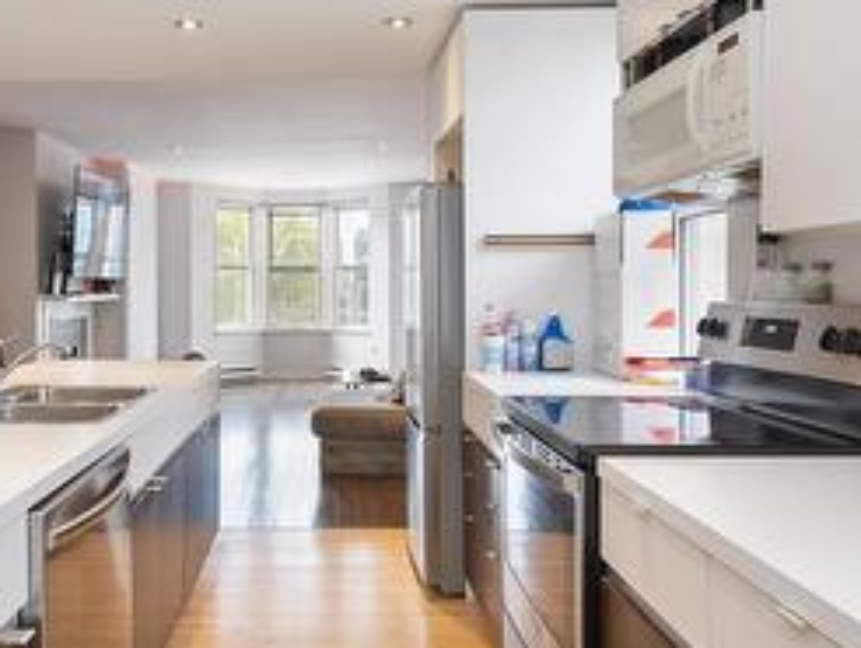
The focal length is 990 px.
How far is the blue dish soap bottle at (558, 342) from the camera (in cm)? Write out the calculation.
Edge pixels: (555, 313), (555, 371)
Actual size ~ 21.1 cm
Apparent size = 371 - 313 = 58 px
Depth = focal length * actual size / apparent size = 990 * 21.1 / 58 = 360.2 cm
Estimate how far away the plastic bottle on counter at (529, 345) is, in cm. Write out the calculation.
Edge pixels: (534, 319), (535, 371)
Actual size ~ 19.0 cm
Apparent size = sqrt((535 - 534)**2 + (371 - 319)**2) = 52 px
Depth = focal length * actual size / apparent size = 990 * 19.0 / 52 = 361.7 cm
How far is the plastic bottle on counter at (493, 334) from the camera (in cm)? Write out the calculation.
Edge pixels: (491, 304), (491, 372)
Actual size ~ 25.2 cm
Apparent size = 372 - 304 = 68 px
Depth = focal length * actual size / apparent size = 990 * 25.2 / 68 = 366.9 cm
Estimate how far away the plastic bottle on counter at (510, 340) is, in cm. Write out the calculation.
Edge pixels: (511, 308), (512, 371)
Actual size ~ 23.0 cm
Apparent size = sqrt((512 - 511)**2 + (371 - 308)**2) = 63 px
Depth = focal length * actual size / apparent size = 990 * 23.0 / 63 = 361.4 cm
